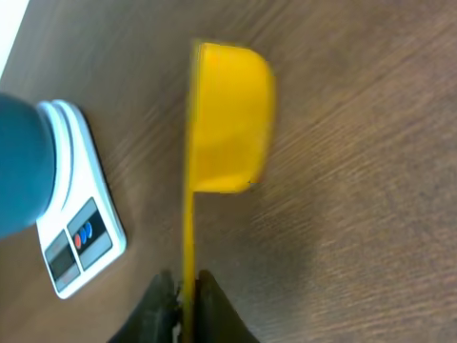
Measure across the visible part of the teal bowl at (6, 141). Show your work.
Real span: about 14.0 cm
Edge pixels: (6, 95), (6, 235)
Apparent span = 235 - 95 = 140 px
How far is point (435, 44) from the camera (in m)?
0.138
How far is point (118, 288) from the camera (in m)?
0.305
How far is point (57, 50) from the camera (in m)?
0.433
